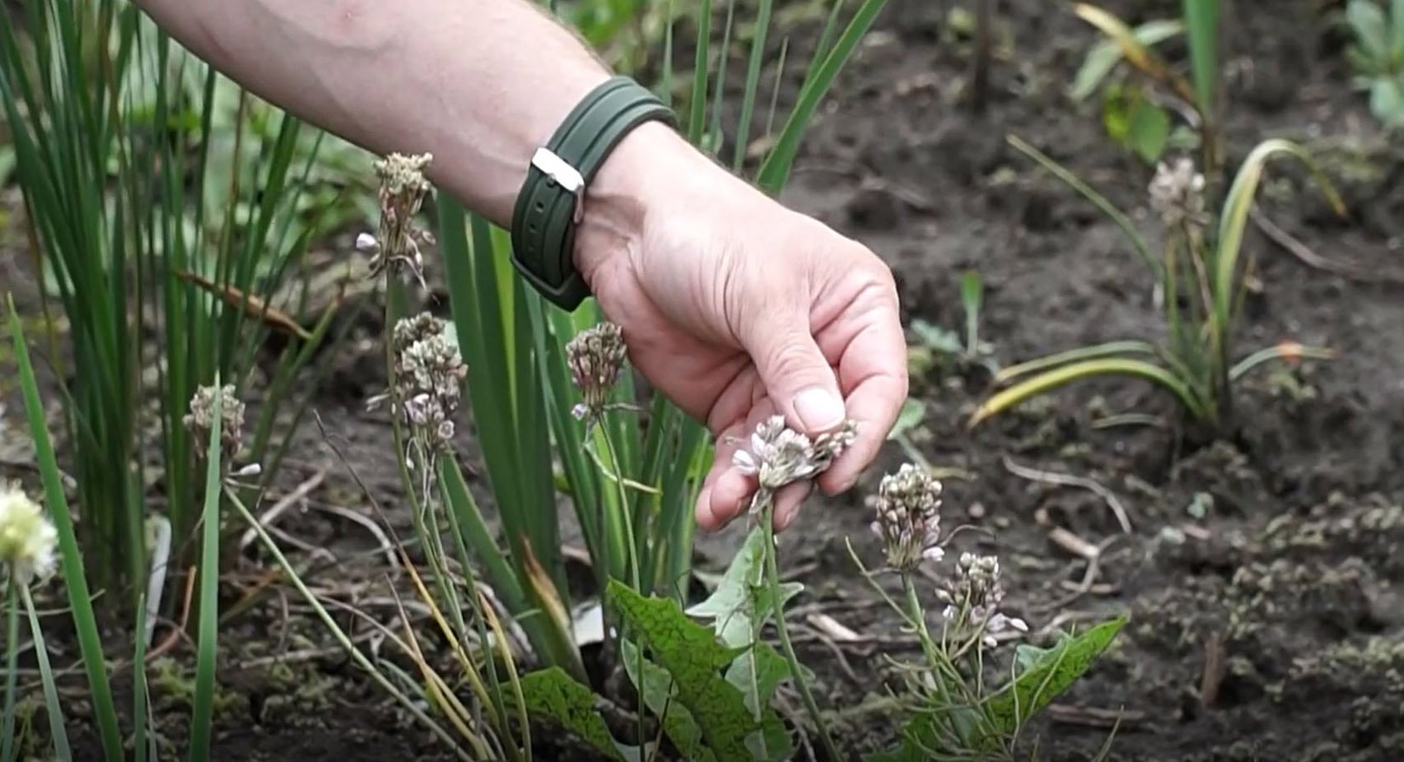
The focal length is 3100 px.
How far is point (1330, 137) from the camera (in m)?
1.550
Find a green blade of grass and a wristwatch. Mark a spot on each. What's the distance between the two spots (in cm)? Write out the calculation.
Green blade of grass: at (1085, 375), depth ≈ 127.7 cm
Wristwatch: at (571, 185), depth ≈ 94.5 cm
Offset across the image ≈ 20.6 cm
Depth offset = 127.7 − 94.5 = 33.2 cm
Distance = √(offset across the image² + depth offset²) = √(20.6² + 33.2²) = 39.1 cm
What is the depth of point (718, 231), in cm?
91.2
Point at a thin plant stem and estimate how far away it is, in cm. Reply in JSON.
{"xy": [632, 552], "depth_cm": 92.1}
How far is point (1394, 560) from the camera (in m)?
1.165
